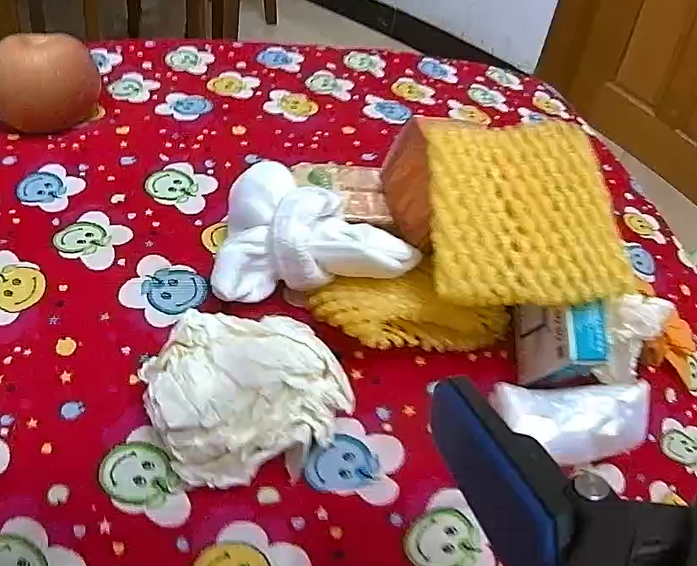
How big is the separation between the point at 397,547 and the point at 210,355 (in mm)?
96

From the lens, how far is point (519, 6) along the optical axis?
151.6 cm

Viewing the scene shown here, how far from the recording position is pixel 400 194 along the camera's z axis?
24.6cm

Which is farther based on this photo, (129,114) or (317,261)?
(129,114)

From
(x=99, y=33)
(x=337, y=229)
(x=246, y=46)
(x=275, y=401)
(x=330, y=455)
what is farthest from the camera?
(x=99, y=33)

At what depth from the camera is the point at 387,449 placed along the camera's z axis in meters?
0.194

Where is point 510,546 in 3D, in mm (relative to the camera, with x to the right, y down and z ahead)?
(31, 46, 81)

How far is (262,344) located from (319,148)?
0.594 feet

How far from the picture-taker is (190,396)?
152mm

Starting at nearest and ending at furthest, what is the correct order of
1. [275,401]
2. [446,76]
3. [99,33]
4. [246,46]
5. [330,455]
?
[275,401] < [330,455] < [246,46] < [446,76] < [99,33]

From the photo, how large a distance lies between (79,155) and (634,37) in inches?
72.76

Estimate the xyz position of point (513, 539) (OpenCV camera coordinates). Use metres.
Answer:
(0.031, 0.044, 0.080)

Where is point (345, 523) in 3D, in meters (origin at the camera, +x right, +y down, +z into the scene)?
(0.003, 0.085, 0.171)

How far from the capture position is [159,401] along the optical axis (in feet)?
0.496

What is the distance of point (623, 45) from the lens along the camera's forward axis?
151.1 centimetres

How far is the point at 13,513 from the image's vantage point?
0.453 feet

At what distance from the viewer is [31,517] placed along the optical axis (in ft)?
0.458

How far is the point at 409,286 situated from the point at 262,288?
6.2 cm

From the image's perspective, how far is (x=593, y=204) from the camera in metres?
0.196

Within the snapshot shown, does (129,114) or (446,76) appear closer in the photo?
(129,114)

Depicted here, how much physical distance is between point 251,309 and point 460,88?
302mm

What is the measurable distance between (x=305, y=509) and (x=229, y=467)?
0.033 m

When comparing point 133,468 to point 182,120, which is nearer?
point 133,468
